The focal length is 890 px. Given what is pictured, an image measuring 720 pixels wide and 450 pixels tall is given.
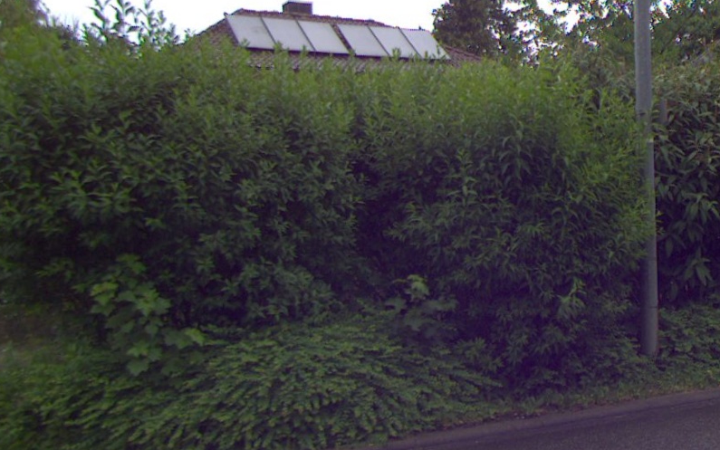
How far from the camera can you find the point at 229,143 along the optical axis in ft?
21.1

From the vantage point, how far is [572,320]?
6.89 meters

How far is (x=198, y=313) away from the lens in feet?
21.0

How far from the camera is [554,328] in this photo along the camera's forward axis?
22.2ft

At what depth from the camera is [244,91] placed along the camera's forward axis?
681cm

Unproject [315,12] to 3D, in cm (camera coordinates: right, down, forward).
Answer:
(-155, -740, 3250)

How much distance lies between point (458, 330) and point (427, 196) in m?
1.32

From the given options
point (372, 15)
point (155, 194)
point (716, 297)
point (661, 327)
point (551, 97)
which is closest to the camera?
point (155, 194)

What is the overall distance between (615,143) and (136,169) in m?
3.87

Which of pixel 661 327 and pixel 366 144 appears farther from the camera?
pixel 661 327

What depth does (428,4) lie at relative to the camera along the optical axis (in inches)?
1924

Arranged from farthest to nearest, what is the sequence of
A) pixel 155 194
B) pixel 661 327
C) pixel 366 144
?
pixel 661 327, pixel 366 144, pixel 155 194

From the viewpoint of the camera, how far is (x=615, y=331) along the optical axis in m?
7.59

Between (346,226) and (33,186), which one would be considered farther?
(346,226)

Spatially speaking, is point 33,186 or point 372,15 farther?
point 372,15

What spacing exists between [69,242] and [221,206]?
1.01m

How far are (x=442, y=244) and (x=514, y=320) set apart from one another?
0.79 metres

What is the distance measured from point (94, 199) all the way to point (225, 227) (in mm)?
843

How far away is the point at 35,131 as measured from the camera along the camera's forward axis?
20.6ft

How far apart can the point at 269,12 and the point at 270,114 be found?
25467 mm

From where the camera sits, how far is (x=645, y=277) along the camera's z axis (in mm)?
7553

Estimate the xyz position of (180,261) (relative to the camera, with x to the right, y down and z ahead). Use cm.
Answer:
(-120, 23, 637)

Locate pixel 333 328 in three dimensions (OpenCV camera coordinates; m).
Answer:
(-0.17, 0.70, 6.46)
